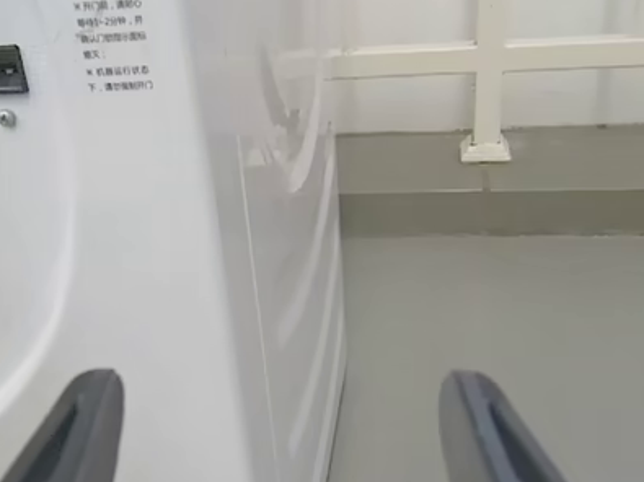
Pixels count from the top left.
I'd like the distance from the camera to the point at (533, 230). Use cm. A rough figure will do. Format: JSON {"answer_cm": 109}
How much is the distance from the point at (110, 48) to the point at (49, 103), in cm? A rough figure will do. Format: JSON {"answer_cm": 5}
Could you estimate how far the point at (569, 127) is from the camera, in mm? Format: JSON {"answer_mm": 1192}
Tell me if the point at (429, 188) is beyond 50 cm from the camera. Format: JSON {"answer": true}
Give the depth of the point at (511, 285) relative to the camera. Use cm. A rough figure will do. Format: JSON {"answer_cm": 99}
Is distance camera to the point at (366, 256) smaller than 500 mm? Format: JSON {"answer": false}
